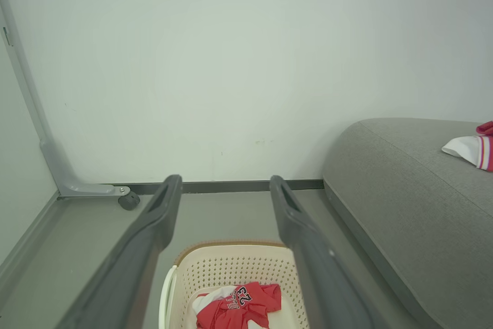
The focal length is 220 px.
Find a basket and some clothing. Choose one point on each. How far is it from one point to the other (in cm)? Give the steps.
Basket: at (215, 264), depth ≈ 48.0 cm
Clothing: at (229, 307), depth ≈ 46.0 cm
Gap across the image ≈ 9.1 cm
Depth gap = 48.0 - 46.0 = 2.0 cm
Total distance = √(gap across the image² + depth gap²) = √(9.1² + 2.0²) = 9.3 cm
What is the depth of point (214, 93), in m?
0.60
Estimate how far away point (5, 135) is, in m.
0.46
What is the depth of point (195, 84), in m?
0.58
